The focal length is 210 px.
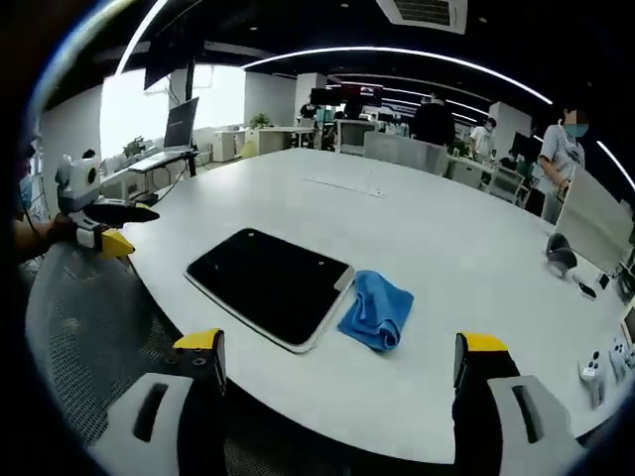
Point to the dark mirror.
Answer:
(271,284)

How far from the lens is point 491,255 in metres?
0.38

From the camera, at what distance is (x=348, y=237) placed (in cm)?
39.5

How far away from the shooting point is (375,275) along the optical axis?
0.27 m

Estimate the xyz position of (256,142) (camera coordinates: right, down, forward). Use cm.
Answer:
(-141.0, -190.4, 354.7)

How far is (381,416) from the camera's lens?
0.14 metres

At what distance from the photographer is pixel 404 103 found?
16.962 ft

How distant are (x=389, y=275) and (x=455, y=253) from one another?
0.18 metres

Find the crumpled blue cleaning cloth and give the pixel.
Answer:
(377, 310)

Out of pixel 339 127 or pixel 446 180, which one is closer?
pixel 446 180

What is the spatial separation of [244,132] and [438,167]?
3.96 metres

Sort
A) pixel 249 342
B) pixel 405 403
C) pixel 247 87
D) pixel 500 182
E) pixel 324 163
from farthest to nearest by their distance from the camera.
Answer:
pixel 247 87 > pixel 500 182 > pixel 324 163 > pixel 249 342 > pixel 405 403

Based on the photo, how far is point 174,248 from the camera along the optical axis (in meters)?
0.32

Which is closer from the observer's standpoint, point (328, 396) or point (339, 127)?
point (328, 396)

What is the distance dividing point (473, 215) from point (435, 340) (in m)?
0.55

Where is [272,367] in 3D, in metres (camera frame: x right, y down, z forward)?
(-0.058, 0.128, 0.178)

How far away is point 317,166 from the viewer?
87.6 cm

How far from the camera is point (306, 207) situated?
49.6 cm

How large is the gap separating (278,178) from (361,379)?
66.1cm
